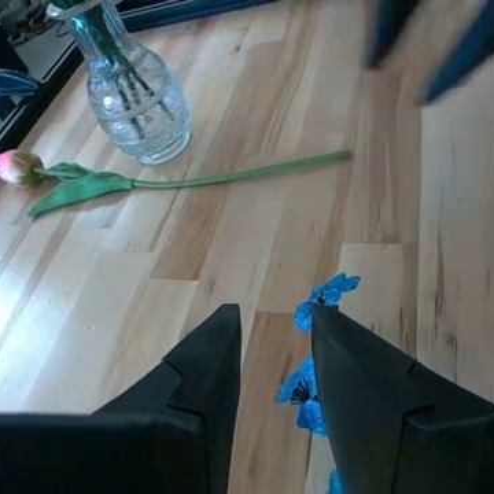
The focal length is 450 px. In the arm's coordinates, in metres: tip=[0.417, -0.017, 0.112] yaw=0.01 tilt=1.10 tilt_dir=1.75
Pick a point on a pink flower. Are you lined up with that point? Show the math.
Pink flower: pixel (128, 179)
Spot straight below the gripper: (350, 466)
Error right in the image ≈ -0.144 m
Error up in the image ≈ 0.231 m
Image right, in the arm's axes = (cos(yaw), sin(yaw)) = (cos(0.01), sin(0.01)) = (1.000, 0.010)
Image up, in the arm's axes = (-sin(yaw), cos(yaw)) = (-0.010, 1.000)
Move = error right × image right + error up × image up = -0.144 × (1.000, 0.010) + 0.231 × (-0.010, 1.000) = (-0.146, 0.230) m
Goal = tip + move = (0.417, -0.017) + (-0.146, 0.230) = (0.271, 0.213) m
Distance to move = √((-0.146)² + 0.230²) = 0.272 m
Lined up (within 0.02 m)? 0.272 ≥ 0.02, so no
